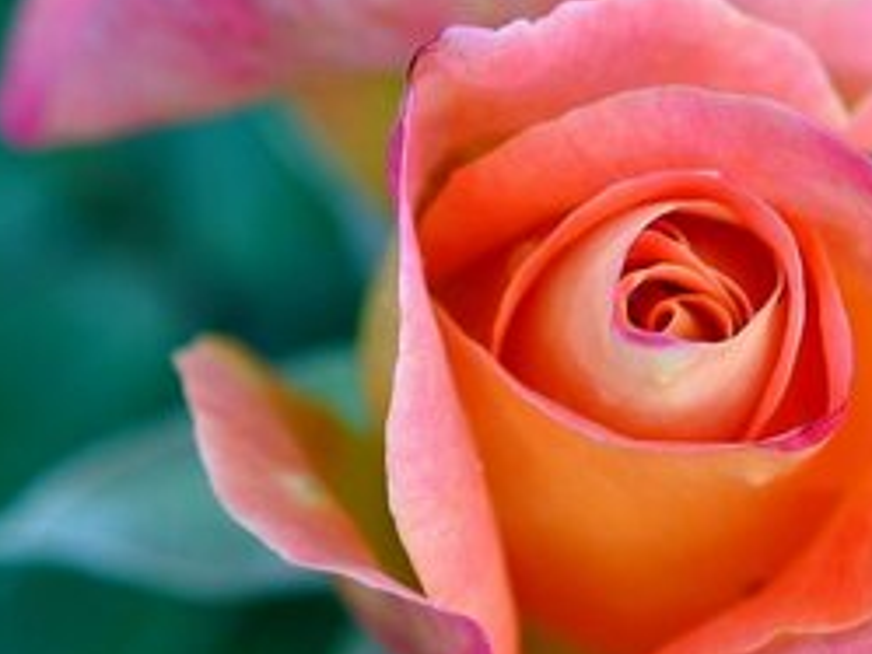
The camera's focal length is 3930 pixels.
- Can u tell how long the rose center swirl is
Measure in millimetres. A rough figure will do.
- Roughly 22 mm.
- Measure the straight-line distance from the rose center swirl located at column 660, row 313 to the pink and orange bloom located at column 670, row 354. Measure in millimetres. A rough figure will do.
- Roughly 4 mm.
- What's the distance to the rose center swirl from the camera position? Measure in millimetres. A rough figure will do.
- Roughly 231 mm.
